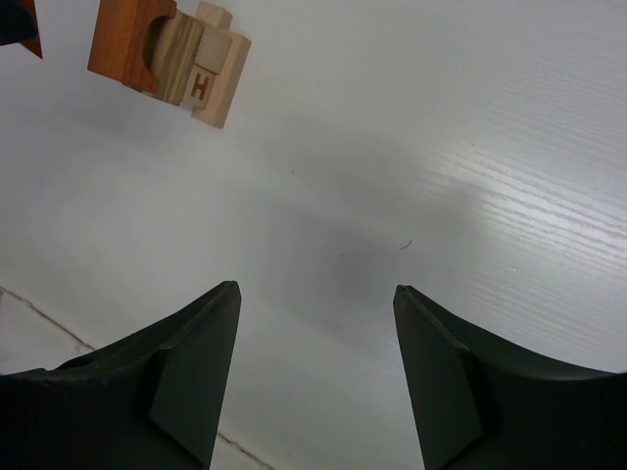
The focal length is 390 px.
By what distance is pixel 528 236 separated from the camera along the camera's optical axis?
0.256m

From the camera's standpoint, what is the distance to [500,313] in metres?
0.266

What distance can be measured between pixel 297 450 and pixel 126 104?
1.151ft

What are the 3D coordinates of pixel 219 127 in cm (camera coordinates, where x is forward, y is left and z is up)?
(32.4, 8.5, 9.4)

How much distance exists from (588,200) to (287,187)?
0.209m

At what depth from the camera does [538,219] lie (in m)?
0.253

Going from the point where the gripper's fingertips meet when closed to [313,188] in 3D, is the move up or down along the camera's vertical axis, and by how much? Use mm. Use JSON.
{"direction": "up", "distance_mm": 62}

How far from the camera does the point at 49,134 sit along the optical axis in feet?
1.303

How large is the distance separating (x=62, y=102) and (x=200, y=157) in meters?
0.178

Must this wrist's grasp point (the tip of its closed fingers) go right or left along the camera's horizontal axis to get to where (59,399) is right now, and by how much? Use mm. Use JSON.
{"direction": "left", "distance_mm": 30}

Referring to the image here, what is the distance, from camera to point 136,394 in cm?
6.9

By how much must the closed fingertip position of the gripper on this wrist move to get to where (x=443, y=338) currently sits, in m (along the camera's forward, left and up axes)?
(-0.057, -0.032, -0.002)

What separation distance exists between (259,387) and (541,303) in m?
0.234

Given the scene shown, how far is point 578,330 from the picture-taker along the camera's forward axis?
9.87 inches

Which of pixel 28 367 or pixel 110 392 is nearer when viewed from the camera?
pixel 110 392

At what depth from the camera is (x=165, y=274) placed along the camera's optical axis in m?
0.361

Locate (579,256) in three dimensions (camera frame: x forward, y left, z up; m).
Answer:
(0.247, -0.167, -0.011)

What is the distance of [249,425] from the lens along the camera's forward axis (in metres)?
0.344

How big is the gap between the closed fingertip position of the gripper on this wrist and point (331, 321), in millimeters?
166

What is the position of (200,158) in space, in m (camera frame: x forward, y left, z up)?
(0.337, 0.105, 0.072)

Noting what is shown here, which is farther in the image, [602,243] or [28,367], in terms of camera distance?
[28,367]

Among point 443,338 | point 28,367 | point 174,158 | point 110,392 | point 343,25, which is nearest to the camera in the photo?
point 110,392

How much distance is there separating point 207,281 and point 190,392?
26.0 centimetres

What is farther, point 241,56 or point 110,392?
point 241,56

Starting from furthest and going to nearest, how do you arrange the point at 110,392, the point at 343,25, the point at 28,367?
1. the point at 28,367
2. the point at 343,25
3. the point at 110,392

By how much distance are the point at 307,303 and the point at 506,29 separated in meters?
0.240

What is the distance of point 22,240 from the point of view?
0.426m
